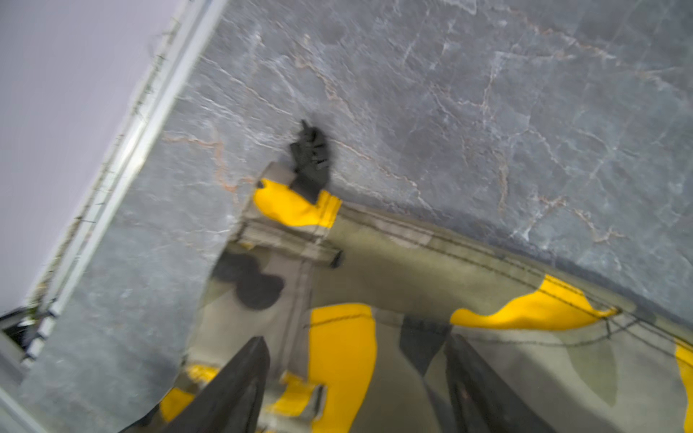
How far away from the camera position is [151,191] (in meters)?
0.17

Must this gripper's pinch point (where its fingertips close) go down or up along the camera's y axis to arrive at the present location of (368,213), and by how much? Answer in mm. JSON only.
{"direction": "up", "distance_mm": 51}

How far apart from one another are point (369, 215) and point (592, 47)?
13.1 cm

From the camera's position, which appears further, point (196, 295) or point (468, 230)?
point (196, 295)

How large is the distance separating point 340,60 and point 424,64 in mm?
45

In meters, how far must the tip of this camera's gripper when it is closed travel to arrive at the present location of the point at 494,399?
0.05

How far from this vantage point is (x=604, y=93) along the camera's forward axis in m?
0.12

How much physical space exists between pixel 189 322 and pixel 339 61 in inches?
7.72

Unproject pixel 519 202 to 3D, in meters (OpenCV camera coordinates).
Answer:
(0.093, -0.005, 0.133)

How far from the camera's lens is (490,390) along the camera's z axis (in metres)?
0.07

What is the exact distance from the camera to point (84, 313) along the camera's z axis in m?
0.19

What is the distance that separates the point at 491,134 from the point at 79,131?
0.29 meters

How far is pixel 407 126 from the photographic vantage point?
135 mm

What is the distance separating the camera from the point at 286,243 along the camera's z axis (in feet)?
0.43

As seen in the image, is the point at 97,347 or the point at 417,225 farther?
the point at 97,347

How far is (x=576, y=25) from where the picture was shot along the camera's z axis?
0.381 ft

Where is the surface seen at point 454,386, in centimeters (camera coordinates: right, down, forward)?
(3.7, 5.7, 8.6)

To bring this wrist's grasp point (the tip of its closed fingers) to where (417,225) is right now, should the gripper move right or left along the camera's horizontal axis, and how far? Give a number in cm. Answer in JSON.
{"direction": "right", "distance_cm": 3.9}

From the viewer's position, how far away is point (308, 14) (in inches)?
5.22

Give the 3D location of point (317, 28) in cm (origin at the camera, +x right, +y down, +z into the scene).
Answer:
(-1.8, -9.4, 13.3)

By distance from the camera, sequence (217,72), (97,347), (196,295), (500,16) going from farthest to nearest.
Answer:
(97,347) → (196,295) → (217,72) → (500,16)

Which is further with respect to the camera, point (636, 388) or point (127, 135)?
point (127, 135)

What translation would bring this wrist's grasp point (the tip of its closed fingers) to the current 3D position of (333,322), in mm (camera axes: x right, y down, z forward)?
(-7, 1, 29)

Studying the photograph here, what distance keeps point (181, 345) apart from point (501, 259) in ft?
0.74

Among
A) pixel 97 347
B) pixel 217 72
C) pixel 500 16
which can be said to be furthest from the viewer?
pixel 97 347

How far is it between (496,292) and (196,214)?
0.620ft

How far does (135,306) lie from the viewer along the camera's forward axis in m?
0.18
